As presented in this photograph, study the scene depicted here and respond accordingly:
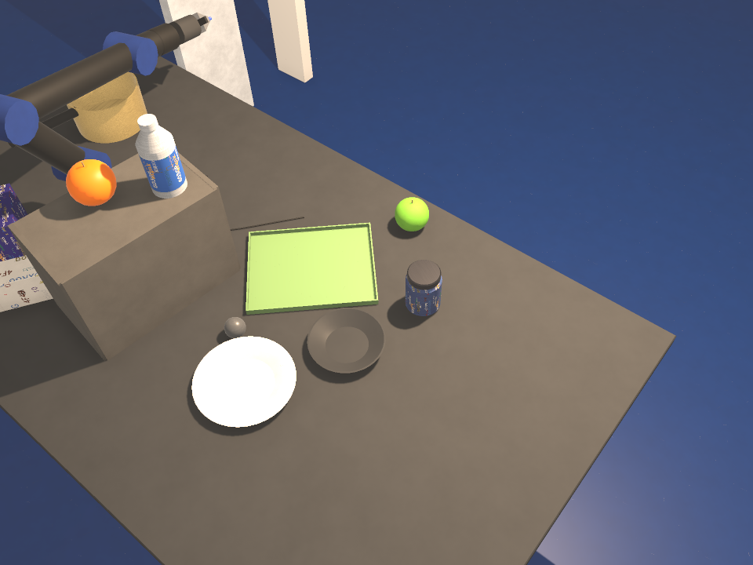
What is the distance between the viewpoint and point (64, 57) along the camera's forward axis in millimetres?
3378

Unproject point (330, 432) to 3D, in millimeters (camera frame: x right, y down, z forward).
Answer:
(-78, 255, 1220)

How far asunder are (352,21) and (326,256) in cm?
238.2

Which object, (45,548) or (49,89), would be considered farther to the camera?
(45,548)

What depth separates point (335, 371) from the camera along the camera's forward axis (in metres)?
1.27

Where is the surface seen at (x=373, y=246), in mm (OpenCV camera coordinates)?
(-6, -73, 1476)

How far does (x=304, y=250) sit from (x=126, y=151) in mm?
540

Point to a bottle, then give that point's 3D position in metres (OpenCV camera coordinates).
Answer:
(160, 158), at (-0.356, -0.204, 1.186)

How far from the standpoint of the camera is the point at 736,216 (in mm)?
2653

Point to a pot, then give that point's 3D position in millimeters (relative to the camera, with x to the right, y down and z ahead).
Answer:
(107,119), at (-614, -372, 1644)

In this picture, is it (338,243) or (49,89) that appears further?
(338,243)

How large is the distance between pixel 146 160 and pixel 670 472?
166.8 cm

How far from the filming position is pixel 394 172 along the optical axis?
2.84 metres

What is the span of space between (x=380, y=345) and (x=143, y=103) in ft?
2.91

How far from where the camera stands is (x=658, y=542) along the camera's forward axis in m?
1.93

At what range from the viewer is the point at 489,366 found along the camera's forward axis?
4.244 ft

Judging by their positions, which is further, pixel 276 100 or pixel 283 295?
pixel 276 100

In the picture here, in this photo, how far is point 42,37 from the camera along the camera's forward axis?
348.7cm

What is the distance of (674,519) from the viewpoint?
1.97 meters
